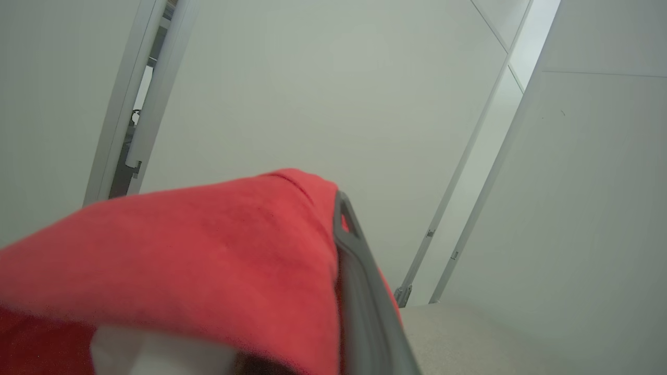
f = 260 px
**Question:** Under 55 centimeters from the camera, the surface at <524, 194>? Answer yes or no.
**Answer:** no

